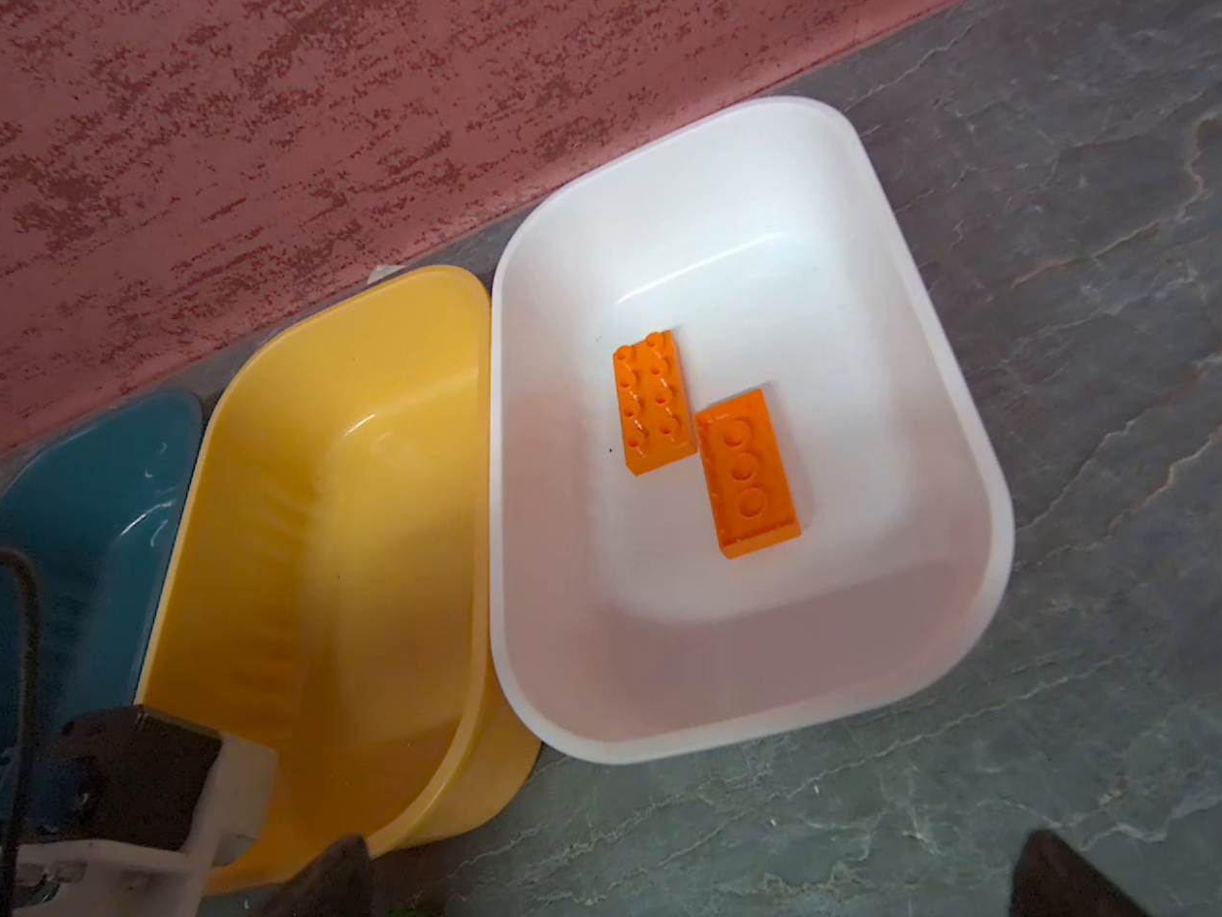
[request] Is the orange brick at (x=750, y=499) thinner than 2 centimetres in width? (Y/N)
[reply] N
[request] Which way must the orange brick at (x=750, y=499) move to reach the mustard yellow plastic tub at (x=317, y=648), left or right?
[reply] left
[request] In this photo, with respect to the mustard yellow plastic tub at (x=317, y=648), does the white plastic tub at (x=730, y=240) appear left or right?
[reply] right
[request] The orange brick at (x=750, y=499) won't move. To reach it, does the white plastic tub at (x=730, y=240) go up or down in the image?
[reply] down
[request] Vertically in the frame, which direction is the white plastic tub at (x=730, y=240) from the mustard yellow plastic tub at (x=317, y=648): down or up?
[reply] up
